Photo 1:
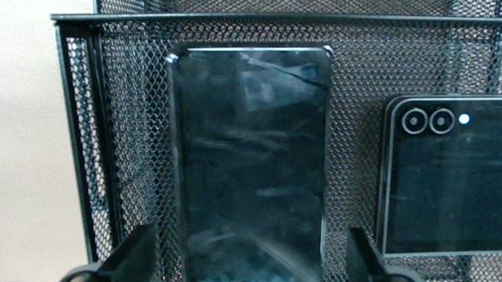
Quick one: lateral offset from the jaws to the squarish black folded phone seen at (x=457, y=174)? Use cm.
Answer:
10.0 centimetres right.
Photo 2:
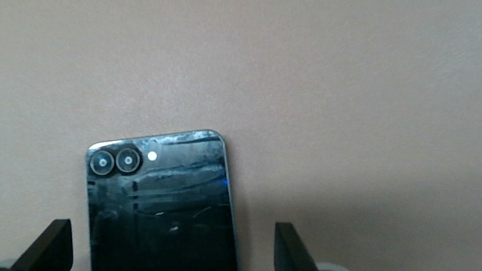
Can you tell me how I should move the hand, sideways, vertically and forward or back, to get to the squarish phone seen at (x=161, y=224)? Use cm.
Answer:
0.7 centimetres left, 0.3 centimetres up, 0.1 centimetres back.
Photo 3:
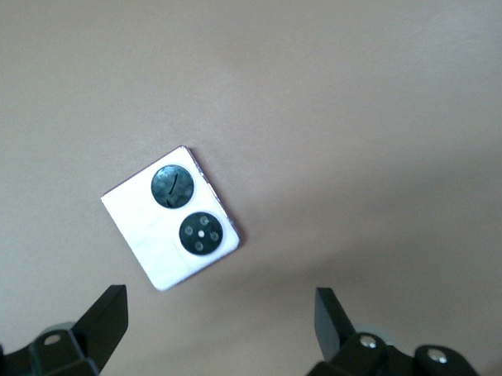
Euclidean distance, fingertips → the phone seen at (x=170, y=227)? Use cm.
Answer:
8.4 centimetres.
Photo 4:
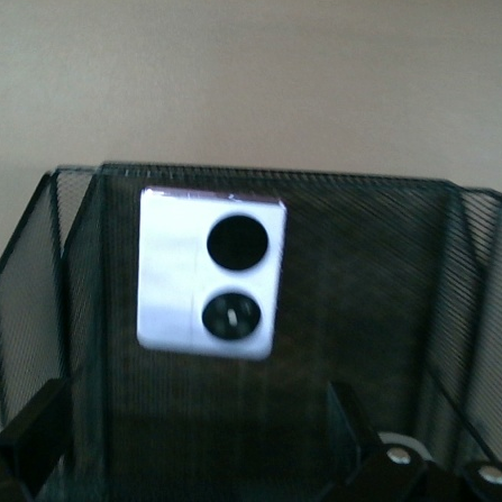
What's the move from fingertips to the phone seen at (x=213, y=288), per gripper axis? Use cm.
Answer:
0.2 centimetres right, 2.3 centimetres up, 7.2 centimetres forward.
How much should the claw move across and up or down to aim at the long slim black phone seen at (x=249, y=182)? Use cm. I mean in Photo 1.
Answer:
0.0 centimetres left, 3.3 centimetres up.
